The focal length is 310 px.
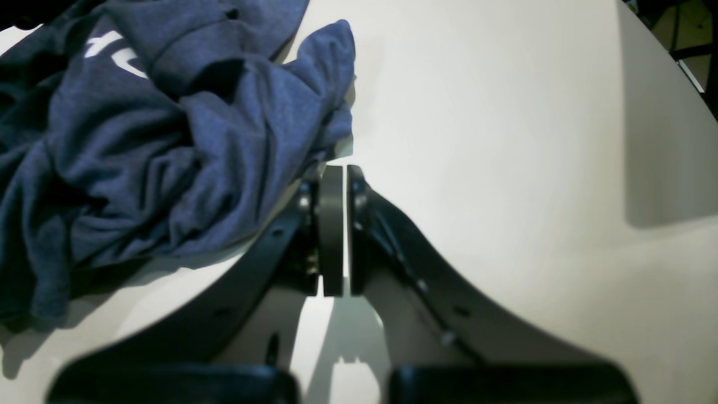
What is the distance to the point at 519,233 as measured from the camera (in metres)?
0.205

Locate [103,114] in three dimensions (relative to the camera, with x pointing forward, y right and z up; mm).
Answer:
(142, -119, 41)

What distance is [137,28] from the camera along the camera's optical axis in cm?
17.2

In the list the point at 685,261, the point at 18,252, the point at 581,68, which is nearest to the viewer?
the point at 18,252

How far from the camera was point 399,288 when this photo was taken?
7.2 cm

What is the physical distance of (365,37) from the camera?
286 mm

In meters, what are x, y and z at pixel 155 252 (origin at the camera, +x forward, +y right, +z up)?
(0.174, -0.116, -0.029)

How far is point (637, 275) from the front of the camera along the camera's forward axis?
19.5 centimetres

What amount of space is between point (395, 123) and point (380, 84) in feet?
0.141

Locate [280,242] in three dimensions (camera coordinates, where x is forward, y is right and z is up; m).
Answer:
(0.079, -0.020, -0.010)

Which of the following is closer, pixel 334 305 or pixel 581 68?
pixel 334 305

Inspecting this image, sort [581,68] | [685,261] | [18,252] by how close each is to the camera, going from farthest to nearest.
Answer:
[581,68] → [685,261] → [18,252]

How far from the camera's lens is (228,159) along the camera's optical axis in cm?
17.0

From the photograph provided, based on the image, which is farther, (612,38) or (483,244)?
(612,38)

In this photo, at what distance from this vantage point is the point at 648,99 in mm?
263

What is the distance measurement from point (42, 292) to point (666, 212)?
0.379 metres

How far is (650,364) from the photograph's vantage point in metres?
0.172

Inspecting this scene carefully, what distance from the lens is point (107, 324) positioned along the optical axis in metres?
0.172

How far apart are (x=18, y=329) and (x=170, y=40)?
184 millimetres

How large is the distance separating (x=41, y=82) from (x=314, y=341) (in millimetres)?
224

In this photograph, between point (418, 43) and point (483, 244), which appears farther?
point (418, 43)

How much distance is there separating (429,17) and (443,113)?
123 mm

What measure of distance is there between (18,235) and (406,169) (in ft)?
0.689
